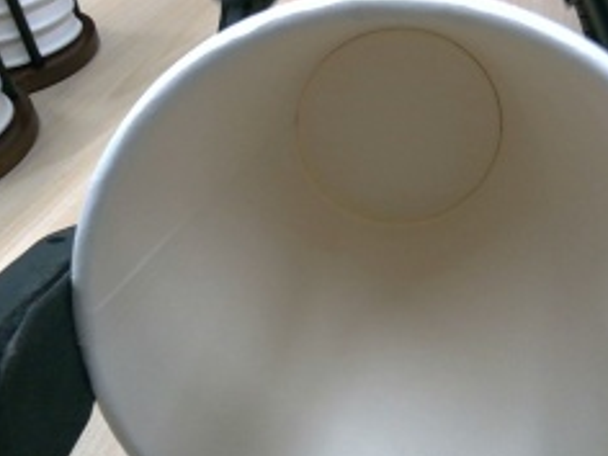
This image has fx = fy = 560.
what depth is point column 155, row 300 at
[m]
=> ~0.089 m.
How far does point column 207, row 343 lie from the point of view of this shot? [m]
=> ~0.096 m.
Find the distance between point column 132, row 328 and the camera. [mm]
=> ~84 mm.
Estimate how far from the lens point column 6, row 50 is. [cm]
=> ~31.8 cm.
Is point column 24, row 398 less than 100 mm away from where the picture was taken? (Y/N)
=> Y.
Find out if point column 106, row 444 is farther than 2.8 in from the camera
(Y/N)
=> Y.
